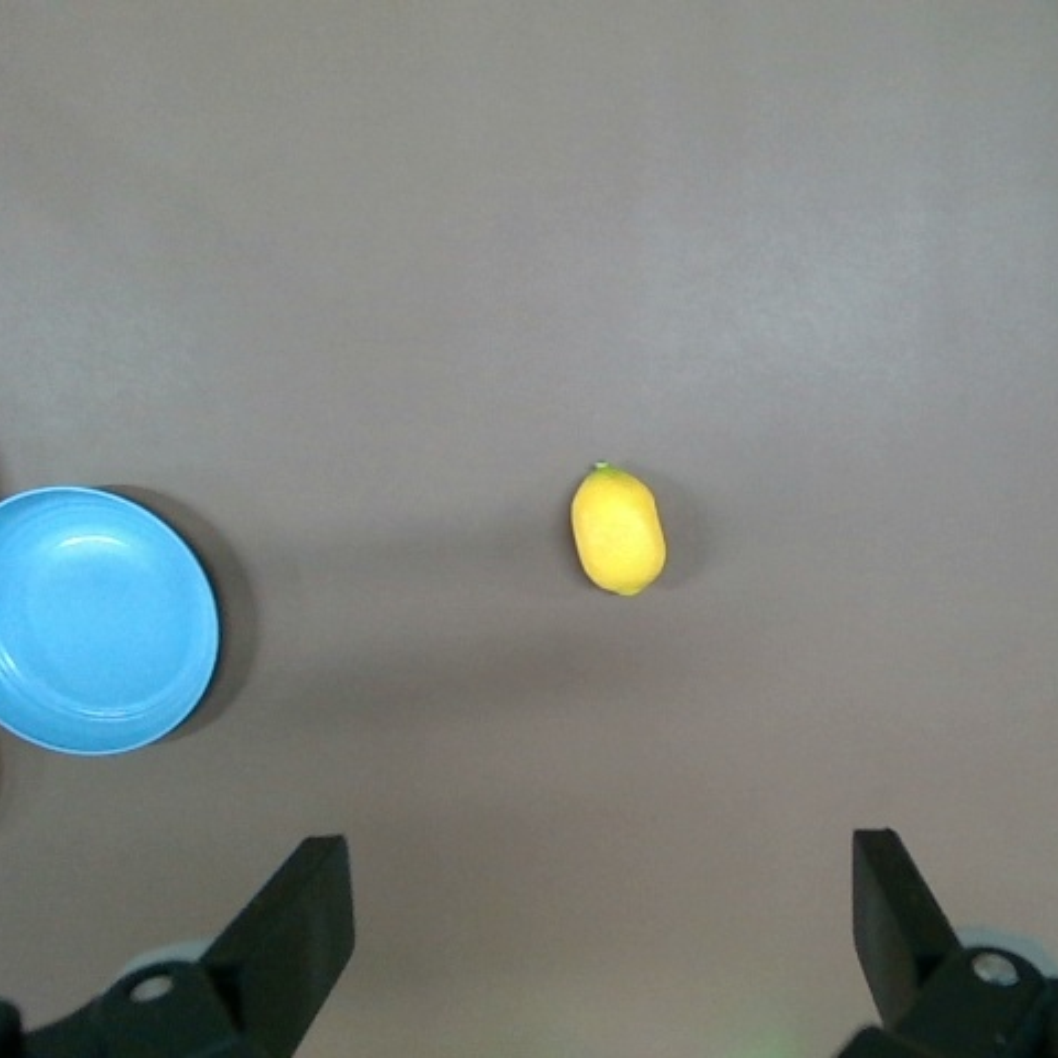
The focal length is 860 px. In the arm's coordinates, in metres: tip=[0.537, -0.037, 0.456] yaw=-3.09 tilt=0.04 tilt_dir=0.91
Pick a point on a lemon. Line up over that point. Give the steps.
Lemon: pixel (618, 530)
Going straight down, the gripper lands at: (652, 536)
Gap right in the picture ≈ -0.022 m
Gap up in the picture ≈ 0.006 m
Picture right, in the arm's axes = (cos(yaw), sin(yaw)) = (cos(-3.09), sin(-3.09)) = (-0.999, -0.052)
Picture up, in the arm's axes = (-sin(yaw), cos(yaw)) = (0.052, -0.999)
Move = gap right × picture right + gap up × picture up = -0.022 × (-0.999, -0.052) + 0.006 × (0.052, -0.999) = (0.022, -0.005) m
New position = tip + move = (0.537, -0.037) + (0.022, -0.005) = (0.559, -0.042) m
Distance to move = √(0.022² + (-0.005)²) = 0.023 m
Lined up before moving (within 0.02 m)? 0.023 ≥ 0.02, so no
